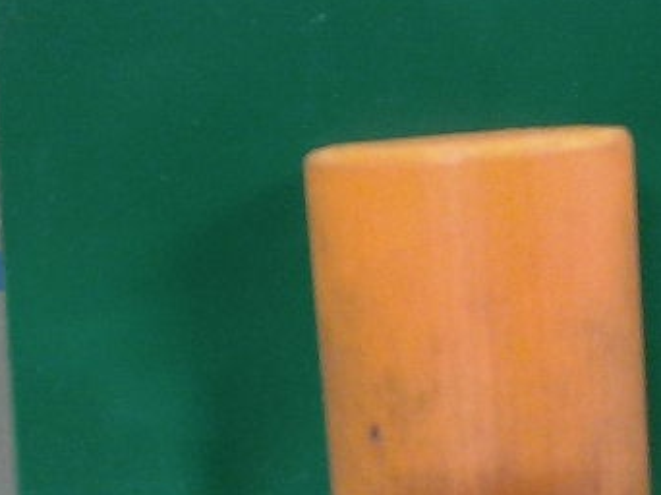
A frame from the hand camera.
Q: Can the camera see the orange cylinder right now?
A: yes
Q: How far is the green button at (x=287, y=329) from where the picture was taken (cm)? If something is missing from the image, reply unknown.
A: unknown
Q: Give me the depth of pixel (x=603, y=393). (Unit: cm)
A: 12.1
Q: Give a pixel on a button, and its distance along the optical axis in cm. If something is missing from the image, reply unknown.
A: unknown
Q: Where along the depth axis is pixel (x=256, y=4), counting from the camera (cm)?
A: 14.0
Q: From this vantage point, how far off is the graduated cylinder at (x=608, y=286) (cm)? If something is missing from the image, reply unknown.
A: unknown
